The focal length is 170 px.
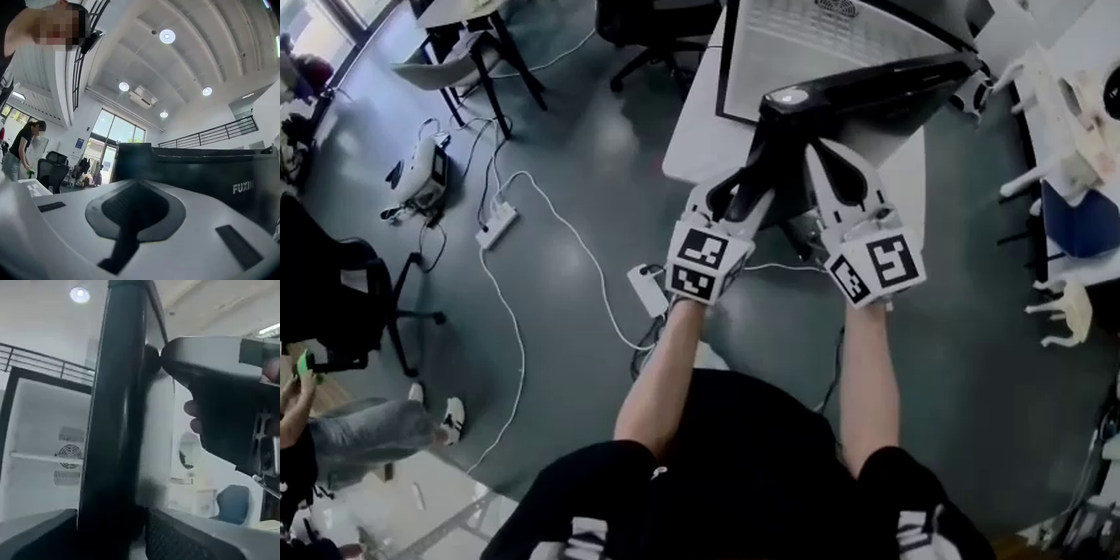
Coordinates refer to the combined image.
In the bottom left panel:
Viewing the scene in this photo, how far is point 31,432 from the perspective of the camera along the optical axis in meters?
0.460

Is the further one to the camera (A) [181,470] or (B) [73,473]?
(A) [181,470]

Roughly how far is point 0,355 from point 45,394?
4819 mm

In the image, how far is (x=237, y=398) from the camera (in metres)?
0.137

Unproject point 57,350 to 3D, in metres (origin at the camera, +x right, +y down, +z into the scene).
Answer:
(-2.339, -2.053, 4.438)

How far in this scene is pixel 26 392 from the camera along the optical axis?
0.333 meters

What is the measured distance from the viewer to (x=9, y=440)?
27.5 cm

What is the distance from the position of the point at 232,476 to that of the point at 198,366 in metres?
2.421

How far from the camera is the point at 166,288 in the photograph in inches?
176.20

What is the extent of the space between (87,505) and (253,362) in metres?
0.142

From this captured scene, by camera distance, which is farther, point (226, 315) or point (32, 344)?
point (226, 315)

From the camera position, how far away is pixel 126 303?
0.369 feet

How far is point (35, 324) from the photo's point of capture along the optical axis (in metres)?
3.994

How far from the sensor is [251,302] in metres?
4.427

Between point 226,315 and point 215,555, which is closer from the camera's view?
point 215,555

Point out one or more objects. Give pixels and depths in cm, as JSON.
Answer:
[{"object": "door", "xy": [118, 392], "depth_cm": 10.4}]

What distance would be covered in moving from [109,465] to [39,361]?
5.062m

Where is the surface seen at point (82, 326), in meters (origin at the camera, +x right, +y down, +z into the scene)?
(-1.747, -3.010, 4.890)
